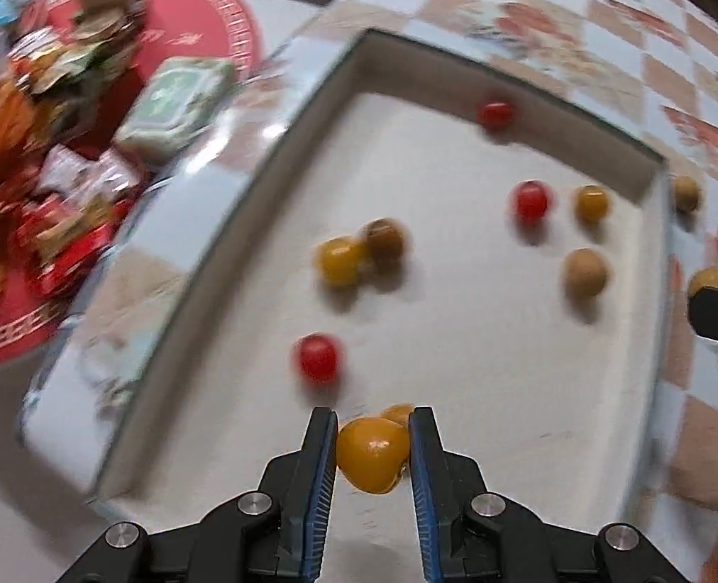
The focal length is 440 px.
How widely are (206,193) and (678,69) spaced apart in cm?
45.0

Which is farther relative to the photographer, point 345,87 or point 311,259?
point 345,87

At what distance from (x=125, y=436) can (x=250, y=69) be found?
20.20 inches

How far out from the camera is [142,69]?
0.523 m

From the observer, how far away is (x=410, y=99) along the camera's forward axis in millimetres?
258

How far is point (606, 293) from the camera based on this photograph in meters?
0.217

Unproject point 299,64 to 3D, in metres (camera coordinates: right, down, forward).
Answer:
(-0.042, -0.155, 0.268)

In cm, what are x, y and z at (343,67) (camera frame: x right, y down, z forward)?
(-1.0, -13.2, 23.3)

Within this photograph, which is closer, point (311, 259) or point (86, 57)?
point (311, 259)

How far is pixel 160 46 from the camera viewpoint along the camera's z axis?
54.2 cm

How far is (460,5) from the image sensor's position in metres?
0.306

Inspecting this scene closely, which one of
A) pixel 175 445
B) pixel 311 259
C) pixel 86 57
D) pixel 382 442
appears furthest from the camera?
pixel 86 57

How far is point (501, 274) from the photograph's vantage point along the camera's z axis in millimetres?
215

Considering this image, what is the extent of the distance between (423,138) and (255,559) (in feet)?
0.769

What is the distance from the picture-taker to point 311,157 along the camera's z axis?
9.31 inches

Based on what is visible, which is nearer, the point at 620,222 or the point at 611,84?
the point at 620,222

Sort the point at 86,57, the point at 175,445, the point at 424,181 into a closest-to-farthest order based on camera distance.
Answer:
the point at 175,445, the point at 424,181, the point at 86,57

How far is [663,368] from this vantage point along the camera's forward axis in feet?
0.683

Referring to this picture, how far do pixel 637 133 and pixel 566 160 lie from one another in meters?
0.090

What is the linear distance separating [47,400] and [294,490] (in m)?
0.184

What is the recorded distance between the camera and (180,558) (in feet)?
0.208

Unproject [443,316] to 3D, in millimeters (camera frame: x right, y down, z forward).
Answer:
(40, 12, 205)

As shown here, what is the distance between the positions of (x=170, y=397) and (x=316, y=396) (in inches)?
2.67
